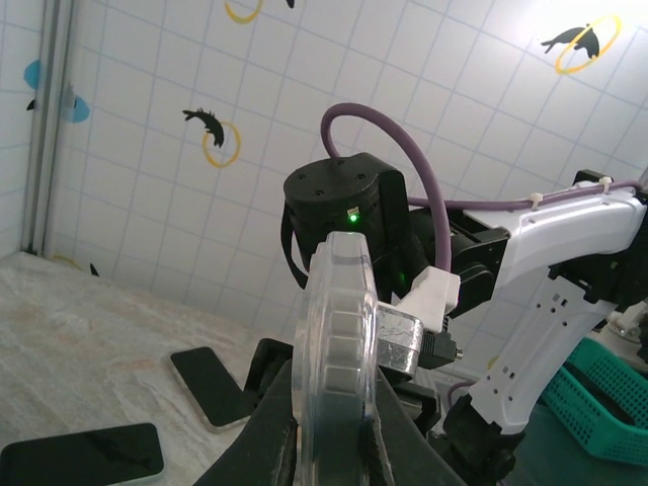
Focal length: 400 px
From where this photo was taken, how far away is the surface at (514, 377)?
Looks like 0.465 m.

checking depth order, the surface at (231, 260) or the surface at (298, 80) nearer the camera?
It looks like the surface at (298, 80) is nearer.

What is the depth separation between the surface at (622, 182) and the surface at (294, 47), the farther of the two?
I'd say 0.276 m.

